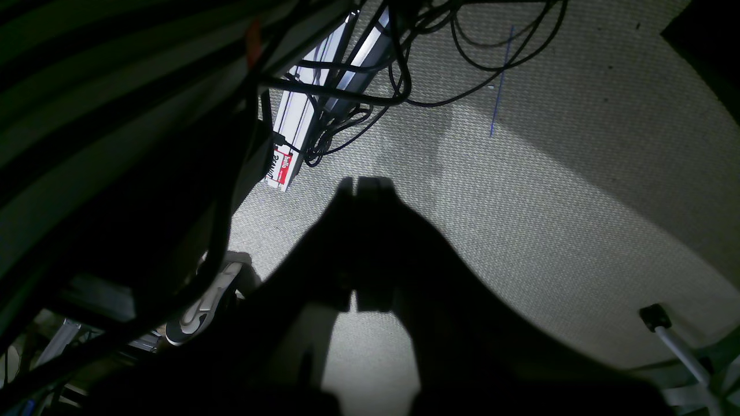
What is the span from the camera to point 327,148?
619 millimetres

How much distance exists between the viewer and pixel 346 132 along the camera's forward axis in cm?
60.5

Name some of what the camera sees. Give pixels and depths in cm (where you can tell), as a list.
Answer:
- shoe [202, 312]
- frame leg [301, 116]: 55.1 cm

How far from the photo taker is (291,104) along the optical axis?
0.54 metres

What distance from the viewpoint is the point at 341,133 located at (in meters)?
0.61

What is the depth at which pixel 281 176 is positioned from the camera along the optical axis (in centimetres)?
63.9

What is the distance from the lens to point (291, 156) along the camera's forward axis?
1.991 feet
